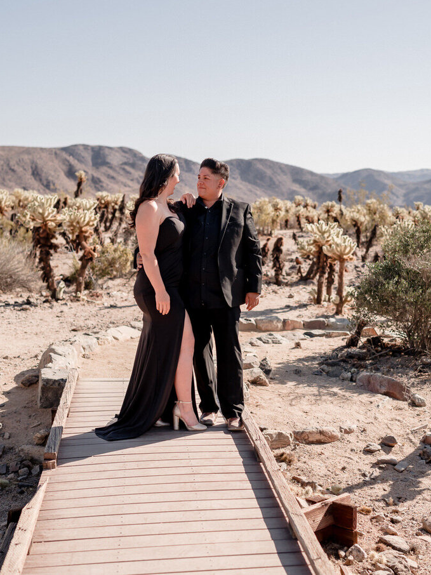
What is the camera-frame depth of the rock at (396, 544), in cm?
447.7
